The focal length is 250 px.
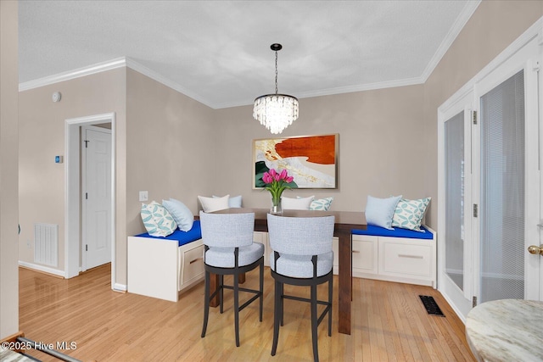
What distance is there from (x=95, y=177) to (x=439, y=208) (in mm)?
4651

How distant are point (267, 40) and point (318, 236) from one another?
2.01m

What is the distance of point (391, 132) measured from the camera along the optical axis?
3.62 metres

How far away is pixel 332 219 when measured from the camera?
1787 millimetres

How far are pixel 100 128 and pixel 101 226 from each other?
1503 millimetres

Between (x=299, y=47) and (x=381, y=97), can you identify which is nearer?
(x=299, y=47)

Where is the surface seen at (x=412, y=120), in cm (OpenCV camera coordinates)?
(201, -86, 352)

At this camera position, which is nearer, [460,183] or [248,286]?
[460,183]

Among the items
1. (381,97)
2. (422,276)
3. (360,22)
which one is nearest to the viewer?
(360,22)

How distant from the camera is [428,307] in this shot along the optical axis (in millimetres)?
2477

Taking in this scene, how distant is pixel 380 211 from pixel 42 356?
3.56 meters

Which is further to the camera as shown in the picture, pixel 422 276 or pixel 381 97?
pixel 381 97

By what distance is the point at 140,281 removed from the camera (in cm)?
279

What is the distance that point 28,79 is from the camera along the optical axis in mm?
3361

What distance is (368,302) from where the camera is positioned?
2609mm

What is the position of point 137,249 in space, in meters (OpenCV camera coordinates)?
(-1.53, 0.78, 2.81)

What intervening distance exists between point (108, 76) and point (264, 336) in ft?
10.8

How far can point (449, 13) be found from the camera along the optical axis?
6.98 ft

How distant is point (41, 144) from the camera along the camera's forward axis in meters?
3.44

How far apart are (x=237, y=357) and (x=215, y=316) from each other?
61cm

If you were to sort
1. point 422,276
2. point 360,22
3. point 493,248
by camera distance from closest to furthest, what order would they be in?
point 493,248 < point 360,22 < point 422,276

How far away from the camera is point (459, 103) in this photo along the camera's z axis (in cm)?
233

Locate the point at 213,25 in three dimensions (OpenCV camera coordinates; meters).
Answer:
(-0.53, -1.43, 2.27)
